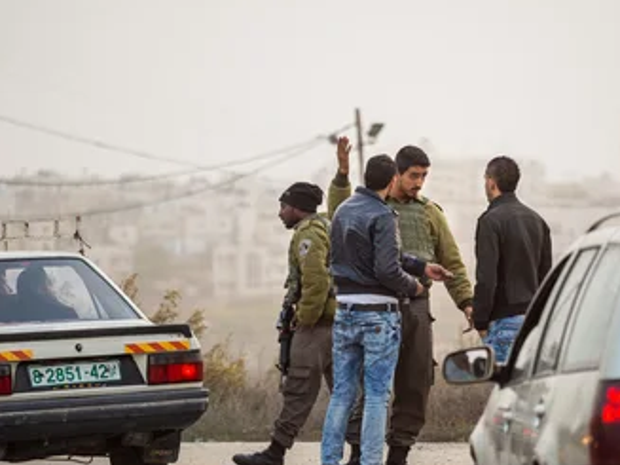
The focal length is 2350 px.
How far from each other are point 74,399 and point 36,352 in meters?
0.37

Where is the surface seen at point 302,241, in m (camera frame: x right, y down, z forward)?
(-0.05, 0.07, 16.20)

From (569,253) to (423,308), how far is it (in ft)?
23.1

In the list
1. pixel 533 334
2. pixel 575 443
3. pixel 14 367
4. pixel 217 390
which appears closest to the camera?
pixel 575 443

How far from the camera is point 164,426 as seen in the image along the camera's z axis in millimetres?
14766

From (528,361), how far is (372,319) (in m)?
6.29

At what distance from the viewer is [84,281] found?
16.0 metres

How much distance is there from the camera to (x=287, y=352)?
1645 centimetres

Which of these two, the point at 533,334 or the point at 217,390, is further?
the point at 217,390

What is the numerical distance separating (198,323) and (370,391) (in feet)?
59.6

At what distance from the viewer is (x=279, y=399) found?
1013 inches

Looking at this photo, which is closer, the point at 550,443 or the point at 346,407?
the point at 550,443

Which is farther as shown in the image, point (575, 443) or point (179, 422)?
point (179, 422)

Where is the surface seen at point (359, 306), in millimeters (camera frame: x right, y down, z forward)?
(311, 467, 14833)

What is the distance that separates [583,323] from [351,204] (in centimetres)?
720

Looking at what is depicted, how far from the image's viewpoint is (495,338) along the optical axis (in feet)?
48.9

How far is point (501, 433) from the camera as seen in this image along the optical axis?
333 inches

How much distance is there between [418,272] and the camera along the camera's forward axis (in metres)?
15.4

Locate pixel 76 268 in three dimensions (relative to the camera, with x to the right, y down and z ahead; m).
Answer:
(-1.59, 0.25, 16.10)

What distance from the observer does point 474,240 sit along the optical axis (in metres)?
14.8

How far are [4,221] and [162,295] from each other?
1308 centimetres

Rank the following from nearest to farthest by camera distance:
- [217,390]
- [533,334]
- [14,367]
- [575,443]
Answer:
[575,443], [533,334], [14,367], [217,390]

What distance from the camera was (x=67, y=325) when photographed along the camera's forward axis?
1504cm
